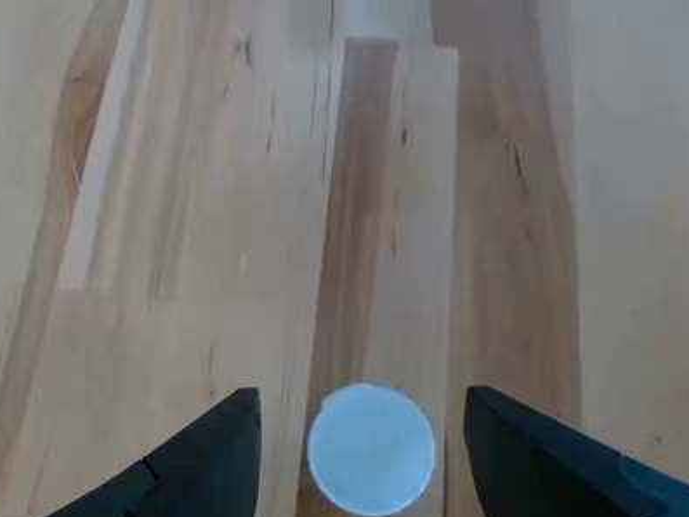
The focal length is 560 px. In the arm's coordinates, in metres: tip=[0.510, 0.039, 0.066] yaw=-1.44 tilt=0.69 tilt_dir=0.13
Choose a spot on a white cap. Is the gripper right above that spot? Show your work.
White cap: pixel (370, 439)
Where the gripper would land: (370, 415)
Error right in the picture ≈ 0.000 m
Error up in the picture ≈ -0.005 m
Picture right, in the arm's axes = (cos(yaw), sin(yaw)) = (cos(-1.44), sin(-1.44)) = (0.130, -0.991)
Picture up, in the arm's axes = (-sin(yaw), cos(yaw)) = (0.991, 0.130)
Move = error right × picture right + error up × picture up = 0.000 × (0.130, -0.991) + (-0.005) × (0.991, 0.130) = (-0.005, -0.001) m
New position = tip + move = (0.510, 0.039) + (-0.005, -0.001) = (0.505, 0.038) m
Length of the move = √((-0.005)² + (-0.001)²) = 0.005 m
Lined up (within 0.02 m)? 0.005 < 0.02, so yes
